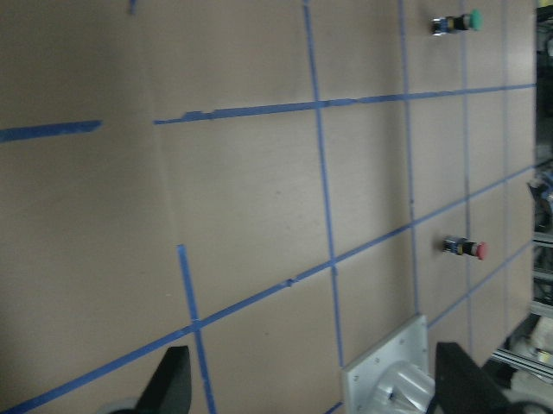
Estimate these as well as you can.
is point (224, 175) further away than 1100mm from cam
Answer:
No.
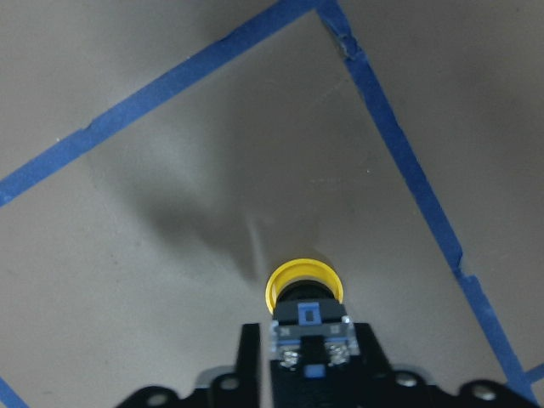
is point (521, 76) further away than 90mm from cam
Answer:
Yes.
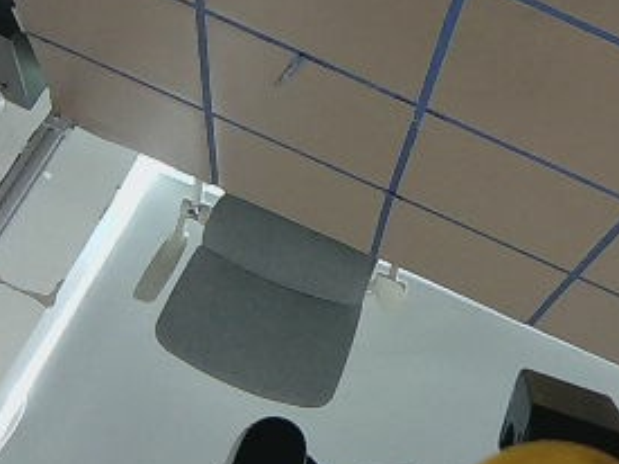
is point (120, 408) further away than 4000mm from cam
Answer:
No.
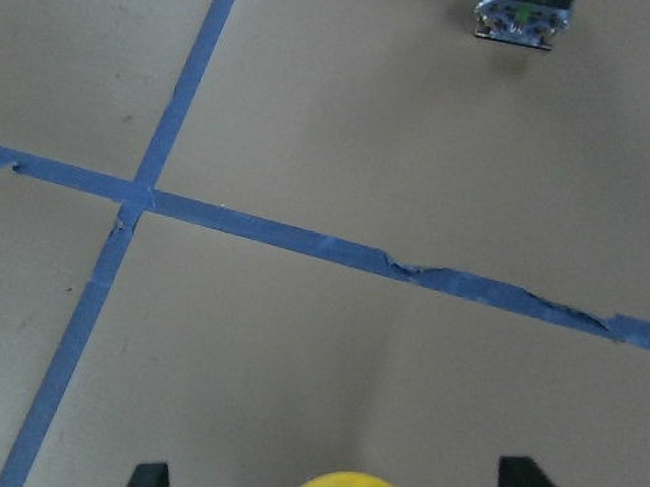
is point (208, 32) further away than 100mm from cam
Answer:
Yes.
